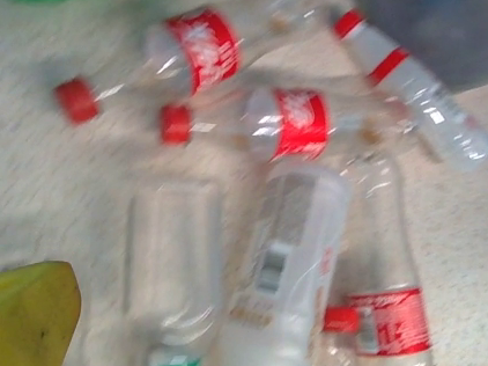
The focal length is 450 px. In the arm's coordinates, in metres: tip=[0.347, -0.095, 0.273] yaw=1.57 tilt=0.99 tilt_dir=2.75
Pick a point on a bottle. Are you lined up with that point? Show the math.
Bottle: at (197, 49)
Going straight down, the gripper lands at: (104, 306)
Error right in the picture ≈ 0.024 m
Error up in the picture ≈ 0.172 m
Picture right, in the arm's axes = (cos(yaw), sin(yaw)) = (cos(1.57), sin(1.57)) = (0.001, 1.000)
Picture up, in the arm's axes = (-sin(yaw), cos(yaw)) = (-1.000, 0.001)
Move = error right × picture right + error up × picture up = 0.024 × (0.001, 1.000) + 0.172 × (-1.000, 0.001) = (-0.172, 0.024) m
New position = tip + move = (0.347, -0.095) + (-0.172, 0.024) = (0.175, -0.071) m
Distance to move = √((-0.172)² + 0.024²) = 0.174 m
Lined up (within 0.02 m)? 0.174 ≥ 0.02, so no
